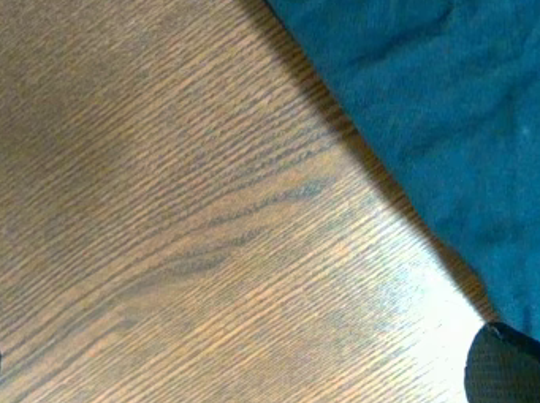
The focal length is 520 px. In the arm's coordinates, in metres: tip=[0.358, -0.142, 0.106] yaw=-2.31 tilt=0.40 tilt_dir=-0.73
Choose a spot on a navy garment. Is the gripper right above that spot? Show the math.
Navy garment: at (507, 10)
Going straight down, the gripper lands at: (232, 235)
Error right in the image: about 0.100 m
Error up in the image: about 0.087 m
Image right, in the arm's axes = (cos(yaw), sin(yaw)) = (cos(-2.31), sin(-2.31)) = (-0.674, -0.739)
Image up, in the arm's axes = (-sin(yaw), cos(yaw)) = (0.739, -0.674)
Move = error right * image right + error up * image up = 0.100 * (-0.674, -0.739) + 0.087 * (0.739, -0.674) = (-0.003, -0.133) m
New position = tip + move = (0.358, -0.142) + (-0.003, -0.133) = (0.355, -0.275) m
Length of the move = sqrt((-0.003)^2 + (-0.133)^2) = 0.133 m
Lined up (within 0.02 m)? 0.133 >= 0.02, so no
